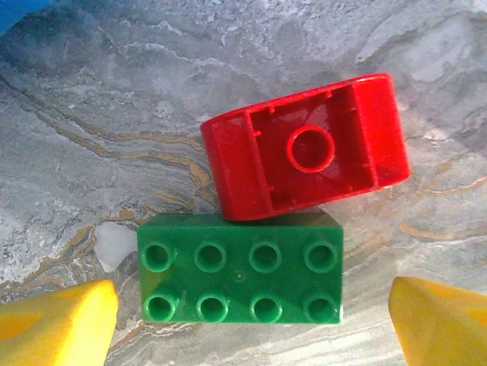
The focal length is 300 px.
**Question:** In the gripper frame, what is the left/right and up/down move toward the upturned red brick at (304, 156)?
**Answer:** To center the upturned red brick at (304, 156) on the tool axis, the gripper moves 0.6 inches to the right and 1.6 inches up.

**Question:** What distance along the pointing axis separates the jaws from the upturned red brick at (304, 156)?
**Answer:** About 0.5 inches, forward only.

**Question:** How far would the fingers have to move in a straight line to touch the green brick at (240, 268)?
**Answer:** roughly 0.4 inches

